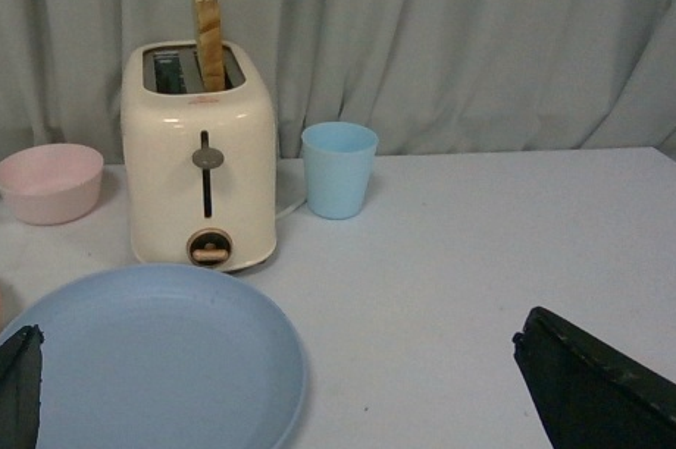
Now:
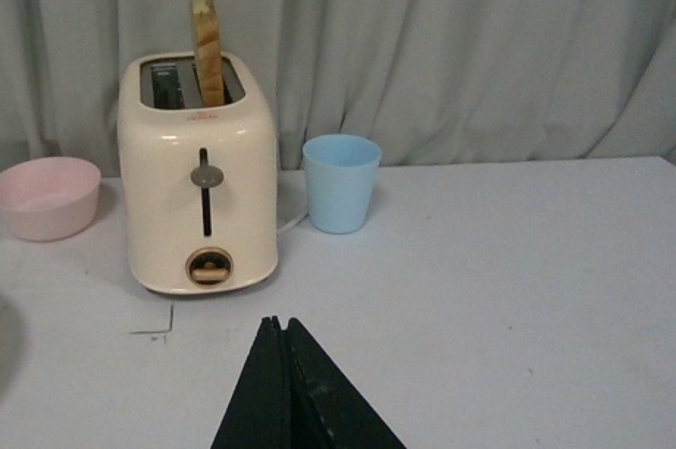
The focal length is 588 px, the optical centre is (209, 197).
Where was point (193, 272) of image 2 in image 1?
[193, 252]
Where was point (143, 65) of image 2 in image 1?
[145, 52]
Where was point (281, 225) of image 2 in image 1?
[280, 210]
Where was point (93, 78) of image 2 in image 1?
[96, 66]
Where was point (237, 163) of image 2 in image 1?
[237, 146]
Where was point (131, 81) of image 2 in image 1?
[134, 68]
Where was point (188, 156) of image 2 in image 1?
[190, 138]
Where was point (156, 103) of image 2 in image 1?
[158, 88]
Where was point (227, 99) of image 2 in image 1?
[227, 84]
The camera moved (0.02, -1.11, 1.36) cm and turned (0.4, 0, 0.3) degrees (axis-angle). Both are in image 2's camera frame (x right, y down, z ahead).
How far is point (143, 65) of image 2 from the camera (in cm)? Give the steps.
In image 1: (145, 52)
Lens distortion: small
Corrected for the turn = (145, 52) rotated by (-0.4, 0, -0.3) degrees = (144, 57)
Parallax in y = 57 − 65 = -8 px, too small to triangulate
Depth ≈ 59.7 cm
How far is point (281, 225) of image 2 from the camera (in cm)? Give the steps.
In image 1: (280, 210)
Lens distortion: small
Corrected for the turn = (280, 210) rotated by (-0.4, 0, -0.3) degrees = (280, 214)
Parallax in y = 214 − 225 = -11 px
Pixels from centre = 214 − 197 = 17 px
Depth = (focal length × move down − pixels from centre × move ahead) ÷ parallax = (588 × (-1.11) − 17 × 1.36) ÷ (-11) = (-652.68 − 23.12) ÷ (-11) = -675.8 ÷ (-11) = 61.4 cm
